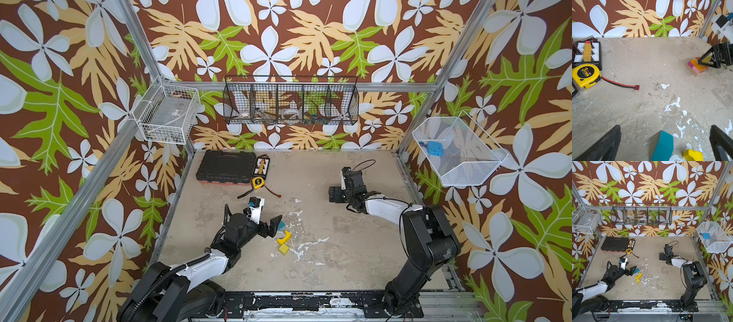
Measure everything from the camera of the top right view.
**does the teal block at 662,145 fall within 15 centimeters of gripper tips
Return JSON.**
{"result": true}

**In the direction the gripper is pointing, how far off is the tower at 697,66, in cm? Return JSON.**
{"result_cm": 27.8}

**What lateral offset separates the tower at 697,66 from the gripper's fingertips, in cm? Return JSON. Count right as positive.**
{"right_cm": 13.2}

